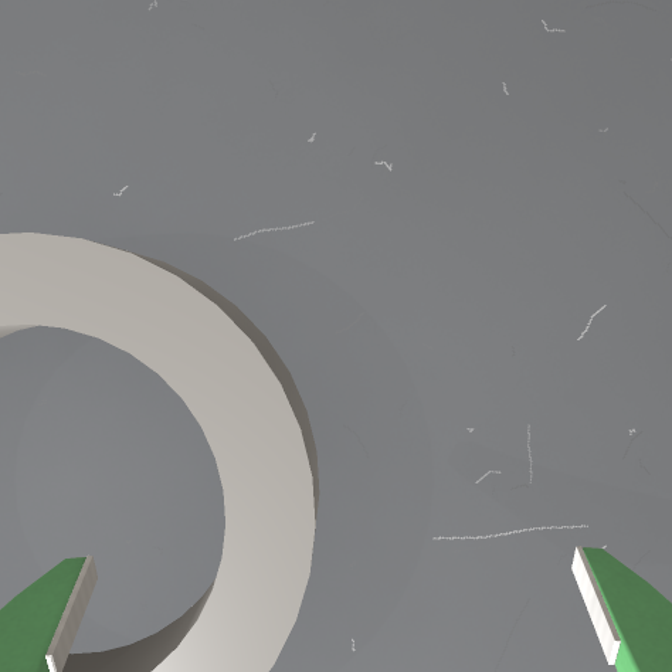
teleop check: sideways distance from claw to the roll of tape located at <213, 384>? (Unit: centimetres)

2.4 centimetres to the left

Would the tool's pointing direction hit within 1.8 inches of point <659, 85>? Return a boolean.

false

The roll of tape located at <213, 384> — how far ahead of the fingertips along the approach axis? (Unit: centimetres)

4.1 centimetres

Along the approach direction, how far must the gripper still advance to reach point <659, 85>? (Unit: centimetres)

9.0 centimetres

